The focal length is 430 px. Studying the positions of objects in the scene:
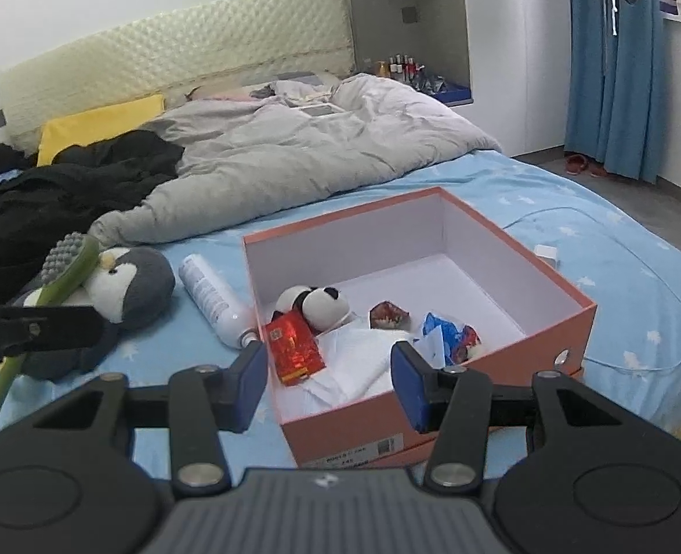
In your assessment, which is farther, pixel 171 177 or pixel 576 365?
pixel 171 177

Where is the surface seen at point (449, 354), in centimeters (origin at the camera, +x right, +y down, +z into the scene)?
(11.7, 8.4, 44.6)

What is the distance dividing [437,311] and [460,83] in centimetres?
173.3

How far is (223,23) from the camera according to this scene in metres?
1.735

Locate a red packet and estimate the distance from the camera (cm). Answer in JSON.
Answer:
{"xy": [293, 348], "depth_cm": 51.3}

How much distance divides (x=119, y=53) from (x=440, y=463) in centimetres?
219.2

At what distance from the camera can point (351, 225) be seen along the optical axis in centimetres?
61.9

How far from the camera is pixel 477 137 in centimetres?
106.1

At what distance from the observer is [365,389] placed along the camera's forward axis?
420mm

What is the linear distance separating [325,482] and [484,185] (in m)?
0.900

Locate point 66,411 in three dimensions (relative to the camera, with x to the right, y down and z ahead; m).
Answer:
(-0.055, 0.028, 0.071)

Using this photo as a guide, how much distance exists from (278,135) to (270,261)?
1.909 ft

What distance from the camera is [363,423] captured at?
12.75 inches

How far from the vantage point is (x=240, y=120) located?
1.224 metres

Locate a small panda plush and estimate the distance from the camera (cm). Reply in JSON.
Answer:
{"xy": [316, 304], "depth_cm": 53.6}

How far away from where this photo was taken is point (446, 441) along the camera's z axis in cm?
6.8

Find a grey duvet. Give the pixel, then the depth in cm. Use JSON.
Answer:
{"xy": [275, 150], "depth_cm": 89.6}

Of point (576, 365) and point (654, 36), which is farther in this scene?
point (654, 36)

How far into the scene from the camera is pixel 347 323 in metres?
0.563

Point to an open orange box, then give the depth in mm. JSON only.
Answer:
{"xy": [562, 330], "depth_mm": 345}

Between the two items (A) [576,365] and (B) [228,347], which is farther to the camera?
(B) [228,347]
